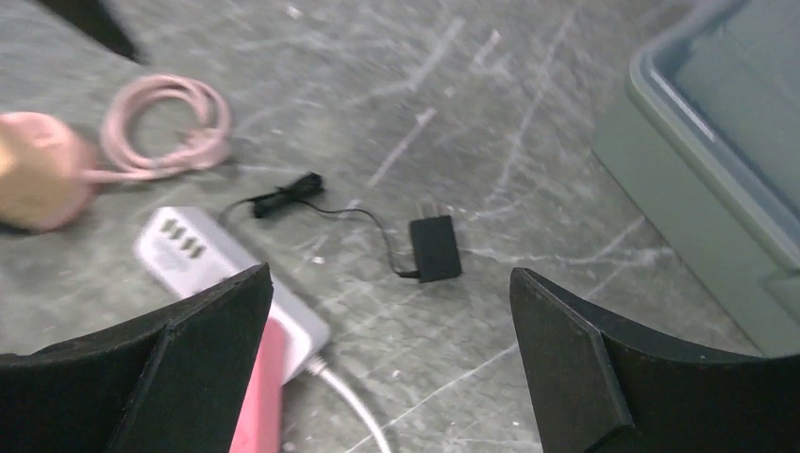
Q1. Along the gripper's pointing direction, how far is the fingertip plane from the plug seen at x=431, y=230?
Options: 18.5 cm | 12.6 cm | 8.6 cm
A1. 12.6 cm

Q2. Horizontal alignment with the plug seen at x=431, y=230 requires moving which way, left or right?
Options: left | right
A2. right

